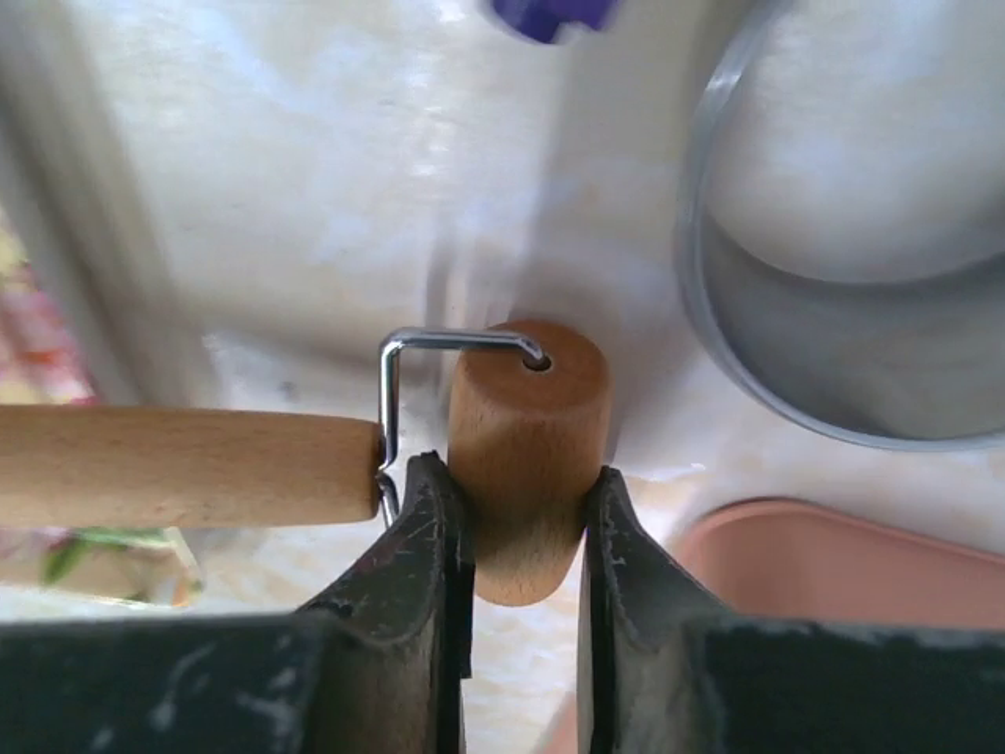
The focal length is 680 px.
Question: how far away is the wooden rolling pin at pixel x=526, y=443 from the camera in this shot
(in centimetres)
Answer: 11.6 cm

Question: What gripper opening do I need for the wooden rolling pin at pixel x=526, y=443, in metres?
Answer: 0.028 m

